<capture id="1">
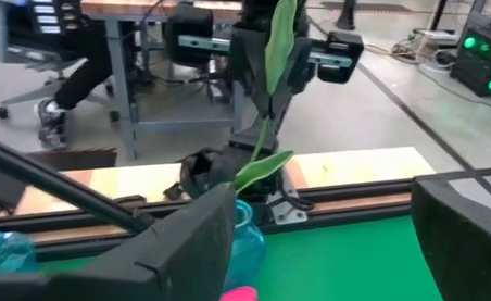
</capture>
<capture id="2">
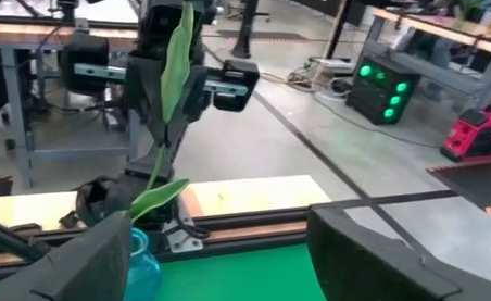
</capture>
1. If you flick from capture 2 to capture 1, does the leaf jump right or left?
right
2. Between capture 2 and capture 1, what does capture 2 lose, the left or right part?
left
